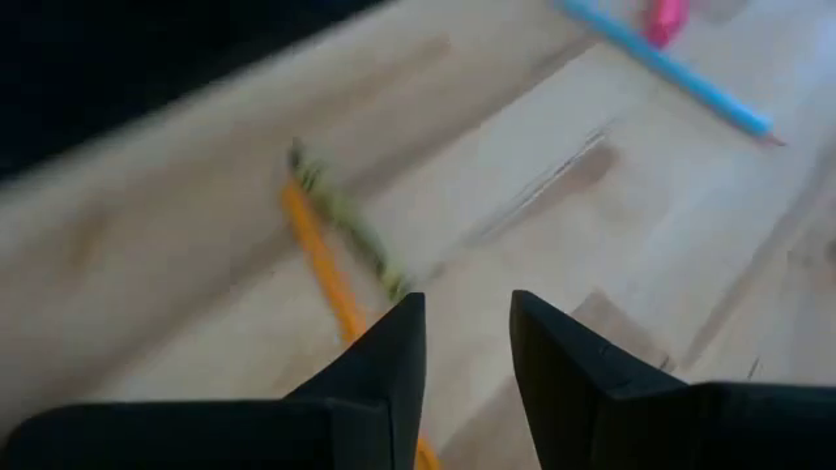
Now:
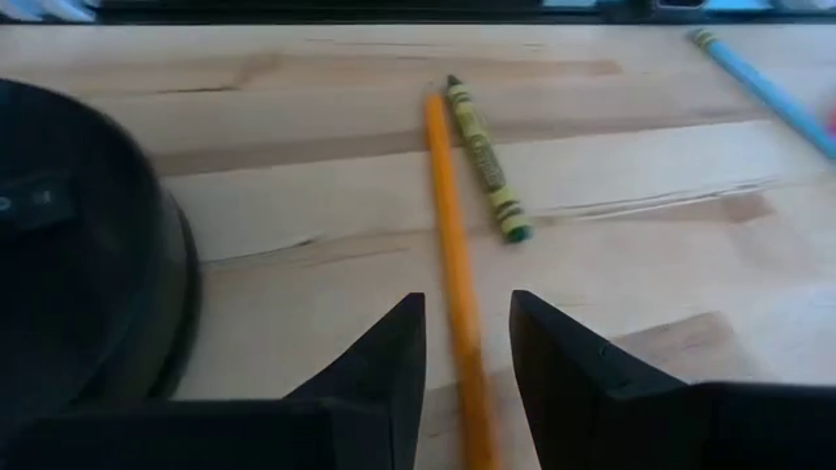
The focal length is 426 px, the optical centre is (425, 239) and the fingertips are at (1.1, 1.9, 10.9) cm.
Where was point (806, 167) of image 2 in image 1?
[637, 90]
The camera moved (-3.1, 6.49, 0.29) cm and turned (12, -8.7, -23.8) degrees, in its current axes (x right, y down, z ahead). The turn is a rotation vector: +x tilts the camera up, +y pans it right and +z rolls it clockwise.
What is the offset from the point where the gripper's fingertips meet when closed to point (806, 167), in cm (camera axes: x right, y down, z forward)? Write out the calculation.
In image 1: (637, 90)
Lens distortion: small
Corrected for the turn = (637, 90) rotated by (-12, 8.7, 23.8) degrees = (744, 289)
Disparity in y = 289 − 167 = 122 px
Pixels from centre = 289 − 239 = 50 px
Depth = (focal length × move down − pixels from centre × move ahead) ÷ disparity = (426 × 6.49 − 50 × 0.29) ÷ 122 = (2764.74 − 14.5) ÷ 122 = 2750.24 ÷ 122 = 22.5 cm
Right of the camera ≈ 20.4 cm
Down from the camera ≈ -3.8 cm
From the fingertips = (right, down, depth) − fingertips = (20.4, -3.8, 22.5) − (1.1, 1.9, 10.9) = (19.3, -5.7, 11.6) cm
Between the fingers? no
